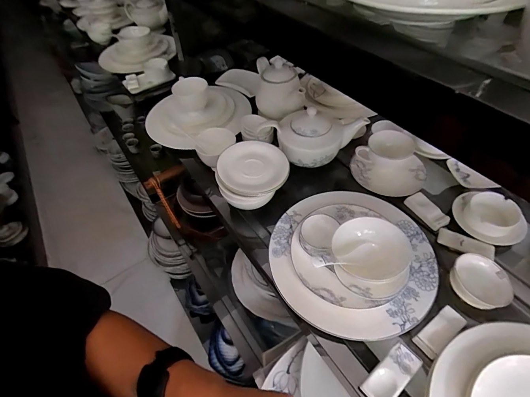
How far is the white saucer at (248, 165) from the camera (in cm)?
52.6
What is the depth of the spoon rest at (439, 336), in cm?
41.2
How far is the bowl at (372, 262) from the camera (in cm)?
44.8
